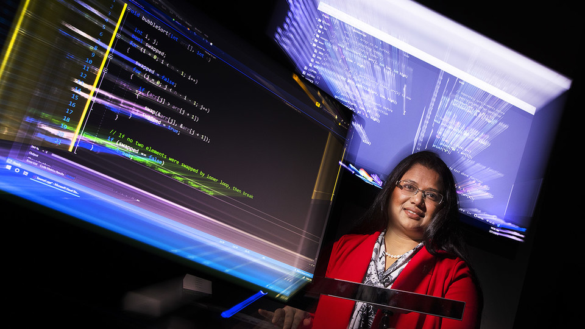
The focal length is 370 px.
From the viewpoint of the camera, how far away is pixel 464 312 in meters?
1.30

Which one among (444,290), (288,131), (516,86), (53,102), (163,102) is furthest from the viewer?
(516,86)

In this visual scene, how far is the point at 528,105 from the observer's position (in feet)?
5.12

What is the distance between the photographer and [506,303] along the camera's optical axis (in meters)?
1.50

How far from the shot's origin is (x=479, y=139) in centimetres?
150

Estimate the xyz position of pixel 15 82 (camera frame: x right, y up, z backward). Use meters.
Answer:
(-0.47, 0.14, -0.63)

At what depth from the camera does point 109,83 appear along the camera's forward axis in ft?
2.32

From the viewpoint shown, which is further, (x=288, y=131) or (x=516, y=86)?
(x=516, y=86)

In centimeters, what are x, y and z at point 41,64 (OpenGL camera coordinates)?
(-44, 18, -65)

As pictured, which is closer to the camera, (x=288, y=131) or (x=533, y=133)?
(x=288, y=131)

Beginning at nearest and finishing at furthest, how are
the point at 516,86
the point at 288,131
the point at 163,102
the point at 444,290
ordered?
the point at 163,102, the point at 288,131, the point at 444,290, the point at 516,86

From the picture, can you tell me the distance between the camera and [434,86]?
1.43 meters

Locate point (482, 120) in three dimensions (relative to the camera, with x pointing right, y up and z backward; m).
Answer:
(0.77, 0.18, -1.50)

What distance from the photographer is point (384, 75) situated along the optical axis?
1395 mm

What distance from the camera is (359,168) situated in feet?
4.30

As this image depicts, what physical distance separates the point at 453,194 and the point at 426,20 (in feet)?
2.21

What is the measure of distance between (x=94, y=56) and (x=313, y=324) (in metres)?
1.00

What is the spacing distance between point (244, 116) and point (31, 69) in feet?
1.44

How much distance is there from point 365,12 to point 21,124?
1.12m

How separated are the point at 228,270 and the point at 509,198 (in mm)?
1219

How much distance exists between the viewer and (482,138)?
1.50m

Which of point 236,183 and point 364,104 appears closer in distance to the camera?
point 236,183

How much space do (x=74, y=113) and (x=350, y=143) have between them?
819 millimetres
